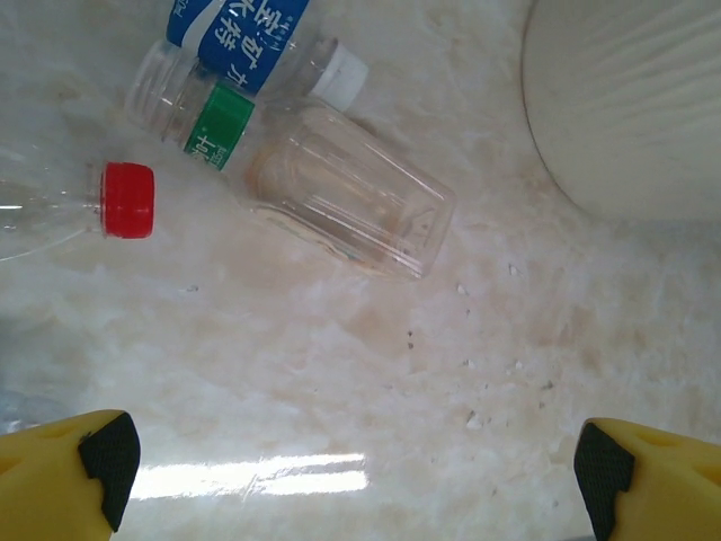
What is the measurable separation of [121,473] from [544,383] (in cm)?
33.4

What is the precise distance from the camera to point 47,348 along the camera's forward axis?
20.5cm

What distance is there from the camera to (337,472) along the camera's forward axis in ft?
0.895

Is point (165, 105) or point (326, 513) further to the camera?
point (326, 513)

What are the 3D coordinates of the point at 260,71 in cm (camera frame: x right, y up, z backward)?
(-4.2, 9.2, -20.0)

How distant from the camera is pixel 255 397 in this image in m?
0.249

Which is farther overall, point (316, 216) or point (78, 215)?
point (316, 216)

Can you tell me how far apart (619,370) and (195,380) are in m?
0.360

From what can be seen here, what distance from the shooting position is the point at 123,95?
0.217m

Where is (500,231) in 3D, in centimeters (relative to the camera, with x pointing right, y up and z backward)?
(10.9, 3.1, -32.7)

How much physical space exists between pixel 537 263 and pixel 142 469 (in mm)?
299

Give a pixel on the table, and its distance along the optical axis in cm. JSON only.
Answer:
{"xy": [260, 477], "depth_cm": 25.2}

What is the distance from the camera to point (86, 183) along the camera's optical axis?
210mm

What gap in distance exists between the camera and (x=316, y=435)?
0.266 metres

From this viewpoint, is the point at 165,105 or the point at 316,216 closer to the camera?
the point at 165,105

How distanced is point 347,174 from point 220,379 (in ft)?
0.459

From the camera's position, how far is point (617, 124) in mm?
276

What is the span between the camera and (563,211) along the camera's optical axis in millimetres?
356
